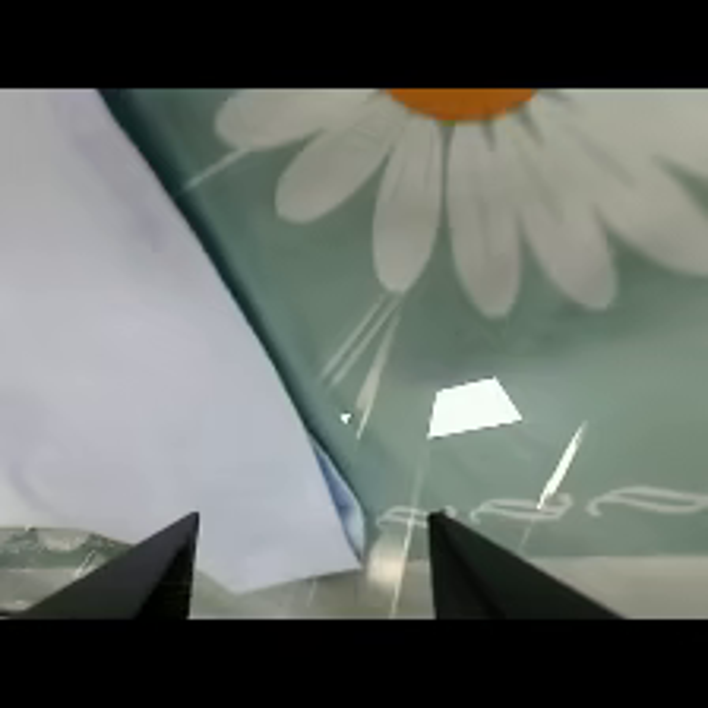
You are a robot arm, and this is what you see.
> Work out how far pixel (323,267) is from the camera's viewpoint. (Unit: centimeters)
17.9 centimeters
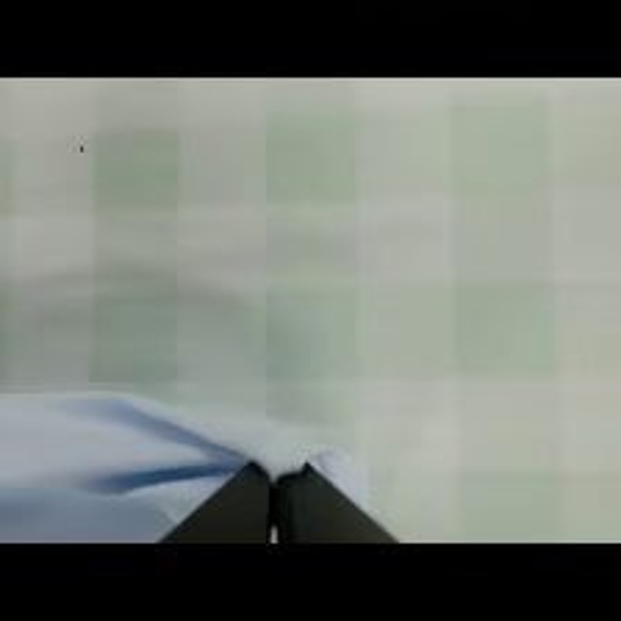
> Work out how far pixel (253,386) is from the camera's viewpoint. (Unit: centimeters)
27.1 centimeters
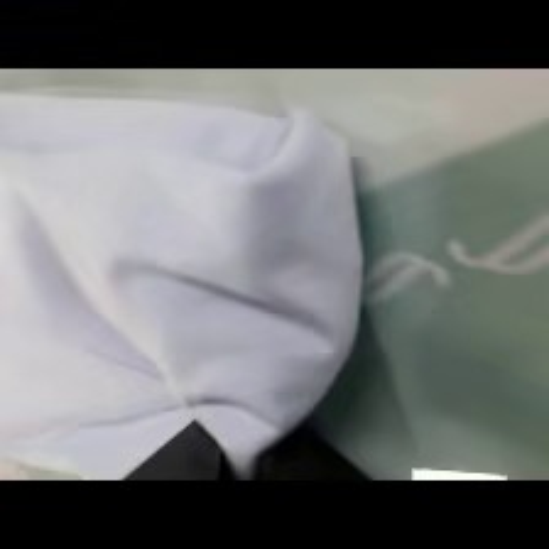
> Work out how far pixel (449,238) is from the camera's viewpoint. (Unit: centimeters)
11.4 centimeters
